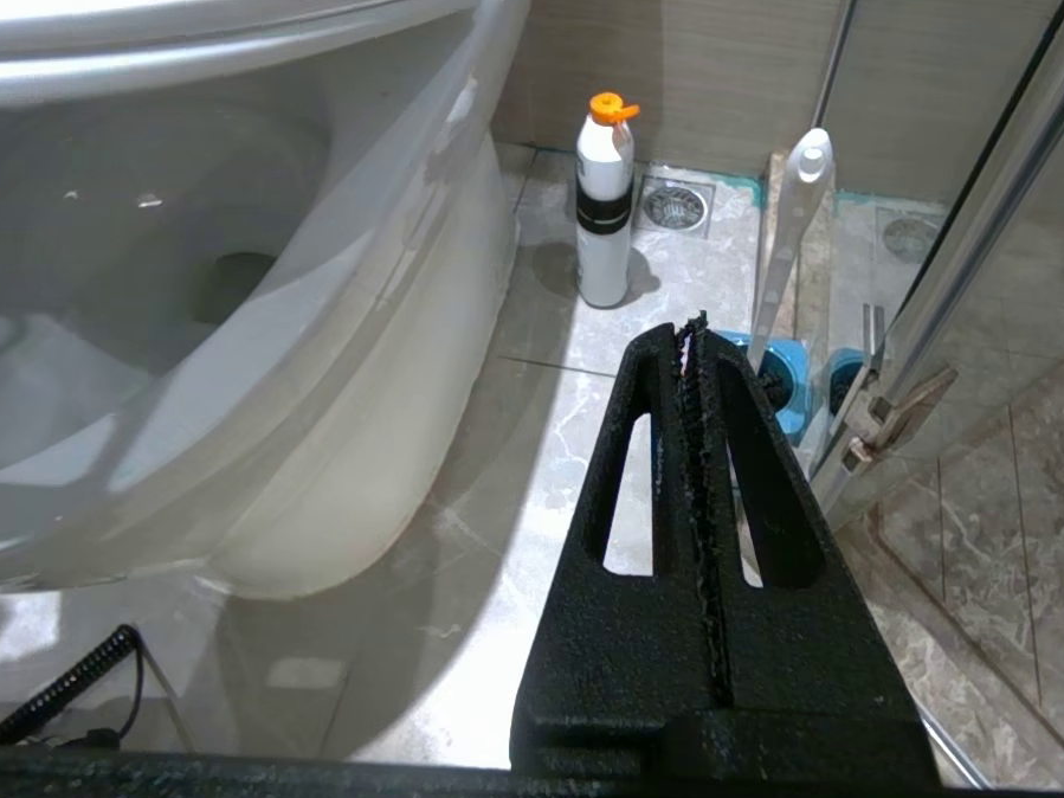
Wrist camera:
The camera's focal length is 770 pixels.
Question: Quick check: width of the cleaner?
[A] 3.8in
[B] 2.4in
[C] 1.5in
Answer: B

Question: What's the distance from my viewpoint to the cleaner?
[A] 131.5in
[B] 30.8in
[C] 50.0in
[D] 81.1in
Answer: B

